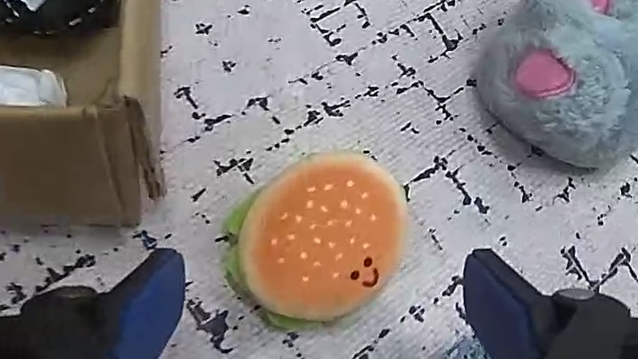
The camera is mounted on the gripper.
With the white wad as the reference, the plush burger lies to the right in the picture.
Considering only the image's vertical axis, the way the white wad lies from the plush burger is up.
